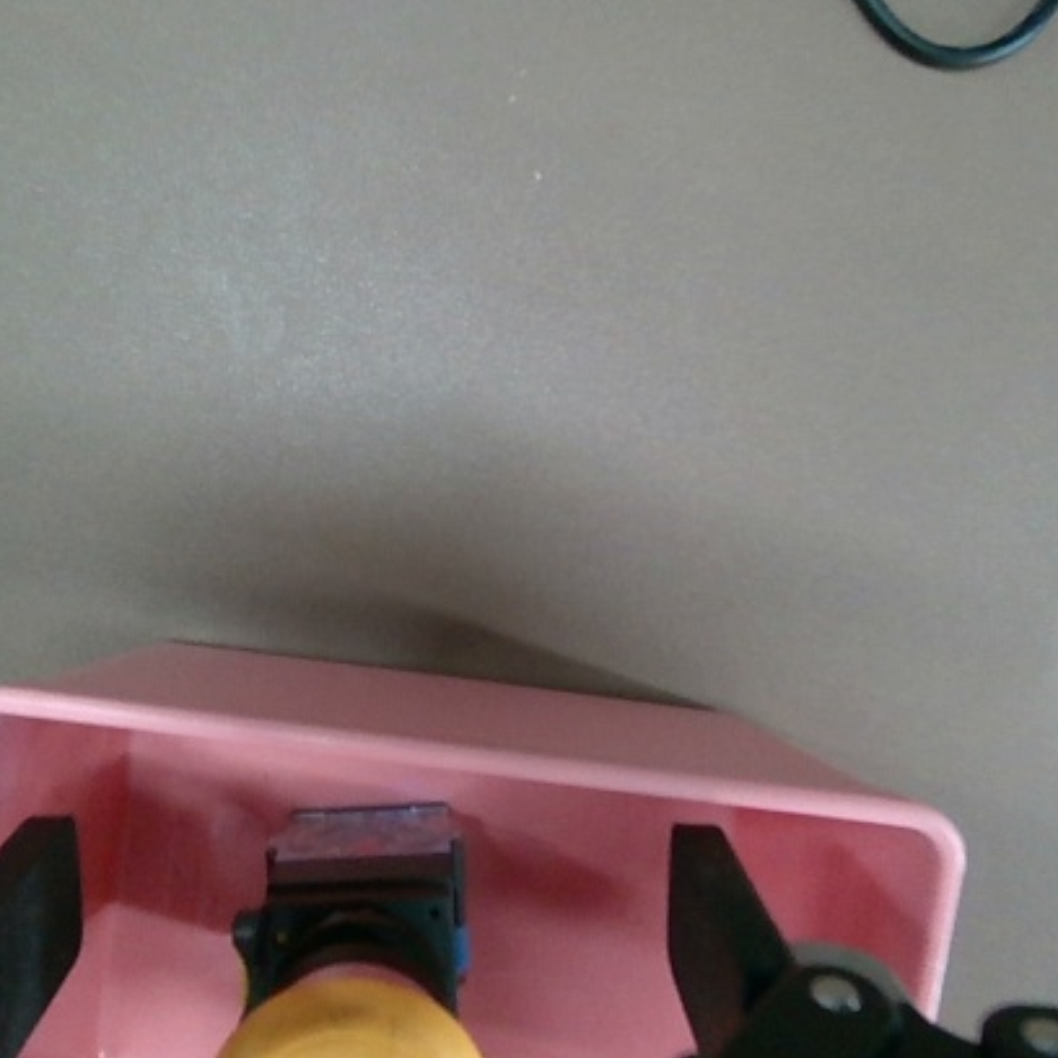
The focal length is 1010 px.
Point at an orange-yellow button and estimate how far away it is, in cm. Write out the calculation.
Pixel: (346, 1038)
Edges: (229, 1034), (468, 1034)
Span in the image = 468 − 229 = 239 px
True span ≈ 3.2 cm
Distance from the camera = focal length × true span / span in the image = 1010 × 3.2 / 239 = 13.5 cm
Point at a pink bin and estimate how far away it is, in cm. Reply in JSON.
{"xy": [470, 753], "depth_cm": 14.4}
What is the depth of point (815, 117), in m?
0.205
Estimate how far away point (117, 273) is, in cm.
20.4
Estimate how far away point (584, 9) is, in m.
0.203
